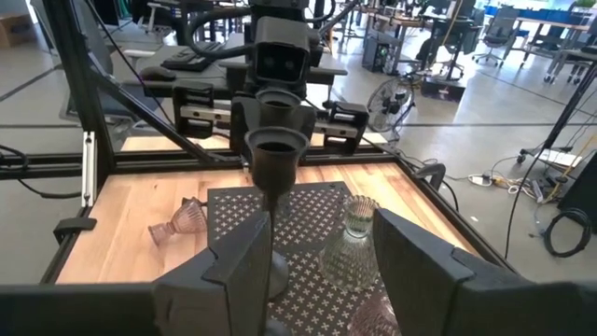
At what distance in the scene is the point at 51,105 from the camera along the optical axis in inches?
117.70

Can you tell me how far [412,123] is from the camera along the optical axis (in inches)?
131.45

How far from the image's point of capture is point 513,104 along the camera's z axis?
4190mm

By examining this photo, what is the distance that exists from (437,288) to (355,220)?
0.792 feet

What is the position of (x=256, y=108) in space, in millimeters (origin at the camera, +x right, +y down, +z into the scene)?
(-36, -53, 267)

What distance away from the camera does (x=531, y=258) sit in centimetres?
177.2

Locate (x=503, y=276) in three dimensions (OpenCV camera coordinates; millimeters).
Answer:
(43, 22, 62)

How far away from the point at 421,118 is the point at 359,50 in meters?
2.708

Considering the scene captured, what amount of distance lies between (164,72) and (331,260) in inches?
39.57

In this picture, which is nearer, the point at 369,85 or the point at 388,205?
the point at 388,205

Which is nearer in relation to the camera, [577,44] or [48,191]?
[48,191]

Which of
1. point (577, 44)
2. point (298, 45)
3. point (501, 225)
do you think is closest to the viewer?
point (298, 45)

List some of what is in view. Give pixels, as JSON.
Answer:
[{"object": "pale green glass holder", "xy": [350, 237]}]

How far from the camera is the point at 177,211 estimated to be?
0.549 metres

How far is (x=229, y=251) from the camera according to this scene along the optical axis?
71 mm

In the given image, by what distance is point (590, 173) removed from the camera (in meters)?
1.938

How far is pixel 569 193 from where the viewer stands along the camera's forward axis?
2053mm

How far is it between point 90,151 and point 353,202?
22.39 inches
